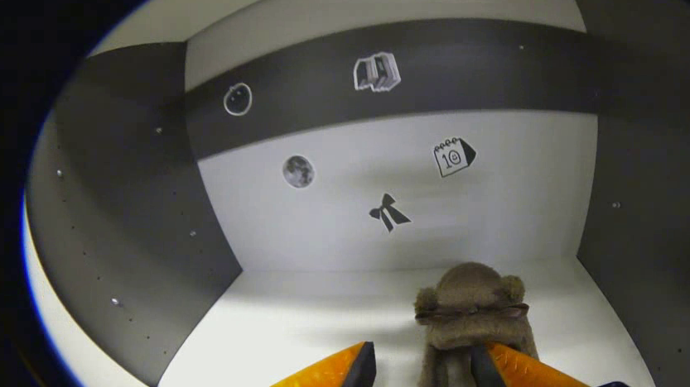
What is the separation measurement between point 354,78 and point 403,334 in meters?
0.291

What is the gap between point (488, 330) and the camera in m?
0.113

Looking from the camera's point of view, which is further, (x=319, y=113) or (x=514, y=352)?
(x=319, y=113)

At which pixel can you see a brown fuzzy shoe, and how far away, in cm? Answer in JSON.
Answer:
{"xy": [471, 306], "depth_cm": 14.3}

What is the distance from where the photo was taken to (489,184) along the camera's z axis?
248 mm

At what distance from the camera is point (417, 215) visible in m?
0.285

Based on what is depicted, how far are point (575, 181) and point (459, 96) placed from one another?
6.68 inches

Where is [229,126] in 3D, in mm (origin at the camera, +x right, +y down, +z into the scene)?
(-155, -101, 312)

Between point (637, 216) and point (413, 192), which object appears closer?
point (637, 216)

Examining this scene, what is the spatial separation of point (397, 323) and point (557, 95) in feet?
1.039

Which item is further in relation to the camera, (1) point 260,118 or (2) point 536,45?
(1) point 260,118

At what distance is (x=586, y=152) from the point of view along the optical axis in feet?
0.641

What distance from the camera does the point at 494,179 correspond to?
0.245m

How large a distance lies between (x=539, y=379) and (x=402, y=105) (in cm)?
26.8

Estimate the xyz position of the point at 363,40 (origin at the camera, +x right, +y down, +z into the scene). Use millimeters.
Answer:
(5, -183, 235)

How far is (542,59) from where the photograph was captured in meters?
0.182

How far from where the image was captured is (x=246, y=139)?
312mm

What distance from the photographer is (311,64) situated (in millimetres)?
259
